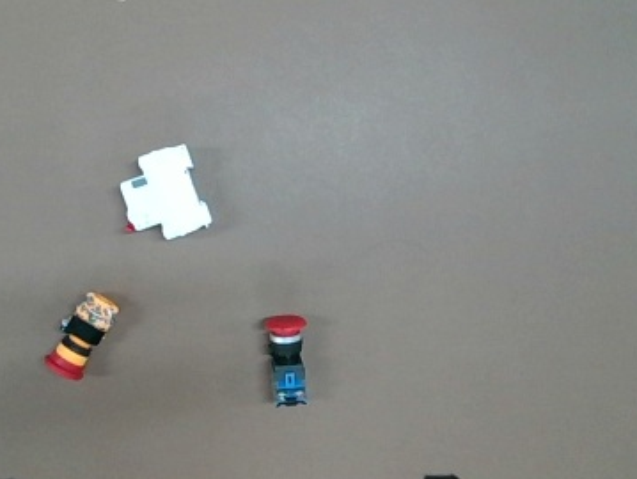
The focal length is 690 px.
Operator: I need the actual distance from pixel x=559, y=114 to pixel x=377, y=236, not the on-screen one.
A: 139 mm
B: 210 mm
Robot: B
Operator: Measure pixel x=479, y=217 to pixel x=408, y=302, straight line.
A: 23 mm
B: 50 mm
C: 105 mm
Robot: C
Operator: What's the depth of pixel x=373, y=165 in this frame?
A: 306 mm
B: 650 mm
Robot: B
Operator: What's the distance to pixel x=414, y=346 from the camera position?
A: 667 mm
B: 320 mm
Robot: A
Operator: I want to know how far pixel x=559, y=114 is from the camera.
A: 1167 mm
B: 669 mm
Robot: B
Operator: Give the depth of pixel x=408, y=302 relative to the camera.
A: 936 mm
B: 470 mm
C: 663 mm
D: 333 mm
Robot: C
